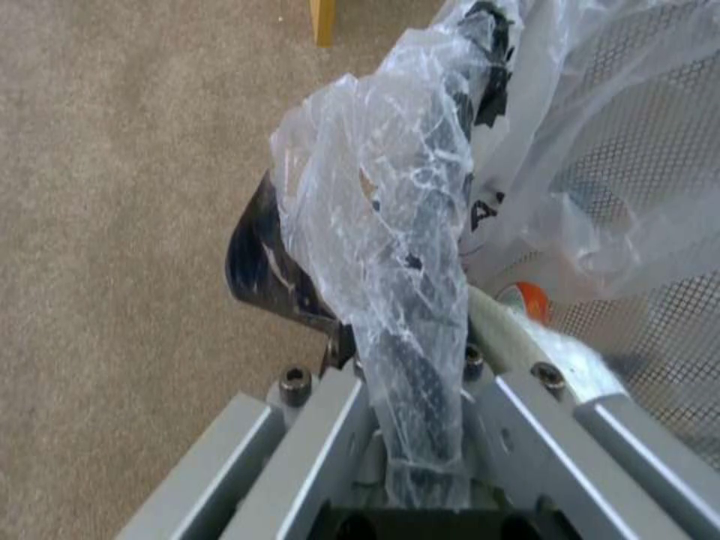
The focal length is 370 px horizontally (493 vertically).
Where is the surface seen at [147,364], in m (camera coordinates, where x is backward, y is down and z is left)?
(-0.405, 0.075, 0.232)

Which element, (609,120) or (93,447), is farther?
(93,447)

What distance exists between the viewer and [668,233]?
0.19 meters

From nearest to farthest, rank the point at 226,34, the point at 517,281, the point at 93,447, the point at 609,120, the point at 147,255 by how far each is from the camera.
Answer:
the point at 609,120 → the point at 517,281 → the point at 93,447 → the point at 147,255 → the point at 226,34

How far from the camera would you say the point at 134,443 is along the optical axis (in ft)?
1.24

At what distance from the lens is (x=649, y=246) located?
0.648 feet

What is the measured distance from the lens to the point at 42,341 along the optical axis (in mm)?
396

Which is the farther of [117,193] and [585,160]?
[117,193]

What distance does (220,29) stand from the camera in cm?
57.1

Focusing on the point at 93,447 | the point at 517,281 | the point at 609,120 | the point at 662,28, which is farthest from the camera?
the point at 93,447

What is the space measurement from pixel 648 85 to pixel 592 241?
0.236ft

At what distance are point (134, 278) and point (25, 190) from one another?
16.1 cm

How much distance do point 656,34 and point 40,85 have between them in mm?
655

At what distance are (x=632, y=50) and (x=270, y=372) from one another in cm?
37.6

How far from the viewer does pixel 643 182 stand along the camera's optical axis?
0.19m

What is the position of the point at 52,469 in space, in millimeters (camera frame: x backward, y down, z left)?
(-360, 144, 300)

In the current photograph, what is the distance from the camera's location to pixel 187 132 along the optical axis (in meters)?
0.51

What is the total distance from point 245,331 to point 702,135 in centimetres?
40.4

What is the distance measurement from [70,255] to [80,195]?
0.06 m

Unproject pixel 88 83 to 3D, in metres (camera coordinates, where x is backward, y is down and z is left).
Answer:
(-0.504, -0.196, 0.371)

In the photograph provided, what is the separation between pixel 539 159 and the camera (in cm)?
19.3

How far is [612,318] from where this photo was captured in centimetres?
22.5

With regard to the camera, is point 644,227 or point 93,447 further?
point 93,447
